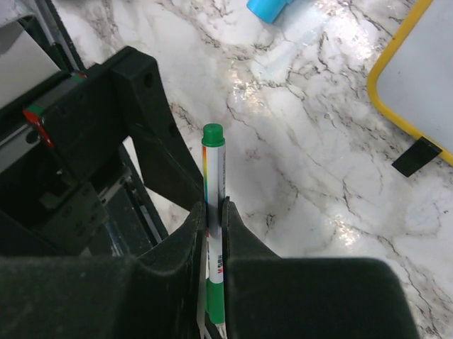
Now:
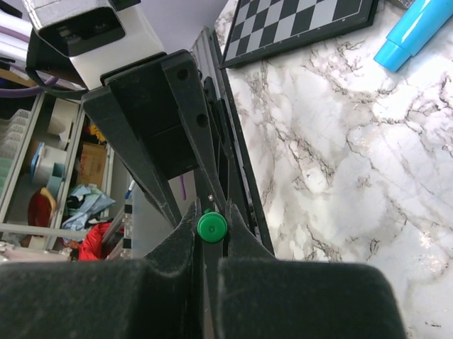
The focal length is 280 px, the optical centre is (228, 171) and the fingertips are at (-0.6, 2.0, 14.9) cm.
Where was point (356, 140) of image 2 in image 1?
[237, 105]
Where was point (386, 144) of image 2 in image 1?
[270, 111]
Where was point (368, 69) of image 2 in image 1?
[240, 16]
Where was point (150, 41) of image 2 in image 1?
out of view
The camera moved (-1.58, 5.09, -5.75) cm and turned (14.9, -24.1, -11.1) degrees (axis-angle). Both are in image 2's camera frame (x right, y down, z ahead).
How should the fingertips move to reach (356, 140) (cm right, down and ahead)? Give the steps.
Match in image 1: (237, 105)
Lens distortion: small
With the camera's turn undone = (237, 105) rotated by (-14.9, 24.1, 11.1) degrees = (369, 192)
Disparity in y = 192 - 140 = 52 px
Pixels from centre = 192 - 171 = 21 px
Depth = (focal length * move down - pixels from centre * move ahead) / disparity = (280 * 5.09 - 21 * (-5.75)) / 52 = (1425.2 - (-120.75)) / 52 = 1545.95 / 52 = 29.7 cm
Right of the camera = (x - centre x) * depth / focal length = (356 - 228) * 29.7 / 280 = 13.6 cm
Down from the camera = (y - centre y) * depth / focal length = (140 - 171) * 29.7 / 280 = -3.3 cm
From the fingertips = (right, down, depth) - fingertips = (13.6, -3.3, 29.7) - (-0.6, 2.0, 14.9) = (14.2, -5.3, 14.8) cm
Between the fingers? no
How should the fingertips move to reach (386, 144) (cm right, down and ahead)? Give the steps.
Match in image 1: (270, 111)
Lens distortion: small
With the camera's turn undone = (270, 111) rotated by (-14.9, 24.1, 11.1) degrees = (411, 205)
Disparity in y = 205 - 144 = 61 px
Pixels from centre = 205 - 171 = 34 px
Depth = (focal length * move down - pixels from centre * move ahead) / disparity = (280 * 5.09 - 34 * (-5.75)) / 61 = (1425.2 - (-195.5)) / 61 = 1620.7 / 61 = 26.6 cm
Right of the camera ≈ 15.2 cm
Down from the camera ≈ -2.6 cm
From the fingertips = (right, down, depth) - fingertips = (15.2, -2.6, 26.6) - (-0.6, 2.0, 14.9) = (15.8, -4.6, 11.7) cm
Between the fingers? no
